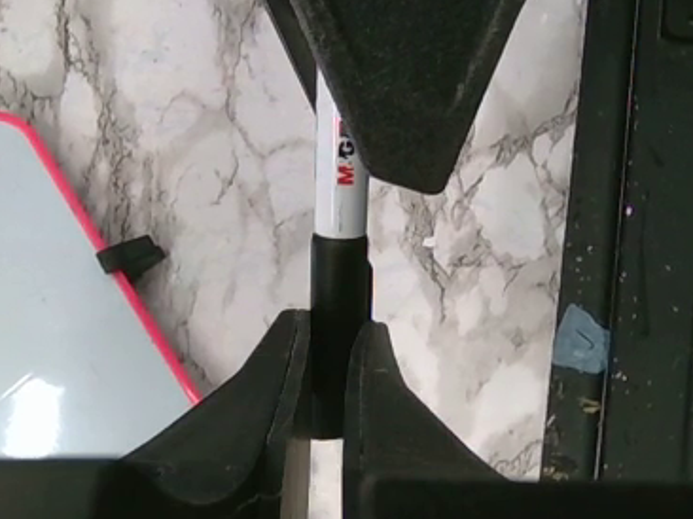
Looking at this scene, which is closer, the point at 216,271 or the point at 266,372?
the point at 266,372

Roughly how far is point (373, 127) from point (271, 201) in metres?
0.321

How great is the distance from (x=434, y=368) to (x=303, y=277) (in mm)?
89

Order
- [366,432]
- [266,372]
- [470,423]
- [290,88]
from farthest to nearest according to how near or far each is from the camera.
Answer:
1. [290,88]
2. [470,423]
3. [266,372]
4. [366,432]

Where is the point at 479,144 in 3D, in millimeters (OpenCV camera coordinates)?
(75, -64, 414)

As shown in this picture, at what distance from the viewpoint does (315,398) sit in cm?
14.6

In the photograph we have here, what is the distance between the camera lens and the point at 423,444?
86 mm

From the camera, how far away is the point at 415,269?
1.356ft

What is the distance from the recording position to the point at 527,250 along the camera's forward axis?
0.406m

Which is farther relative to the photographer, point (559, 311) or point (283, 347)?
point (559, 311)

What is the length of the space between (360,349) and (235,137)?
325mm

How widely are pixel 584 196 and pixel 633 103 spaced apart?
0.057 metres

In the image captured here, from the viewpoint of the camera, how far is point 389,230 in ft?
1.367

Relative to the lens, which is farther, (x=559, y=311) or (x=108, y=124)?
(x=108, y=124)

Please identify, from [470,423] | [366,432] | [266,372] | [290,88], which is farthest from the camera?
[290,88]

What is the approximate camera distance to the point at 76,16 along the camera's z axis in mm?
452

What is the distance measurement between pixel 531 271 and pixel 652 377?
85mm

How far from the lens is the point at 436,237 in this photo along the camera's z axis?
41.3 centimetres

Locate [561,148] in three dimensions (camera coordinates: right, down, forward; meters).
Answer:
(0.119, -0.061, 0.407)

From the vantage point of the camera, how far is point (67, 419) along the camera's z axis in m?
0.372

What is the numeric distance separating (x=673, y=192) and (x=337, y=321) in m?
0.316

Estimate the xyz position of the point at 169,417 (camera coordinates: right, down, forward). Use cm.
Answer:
(-9.2, 8.2, 38.7)

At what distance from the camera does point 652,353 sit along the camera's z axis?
39.5 cm
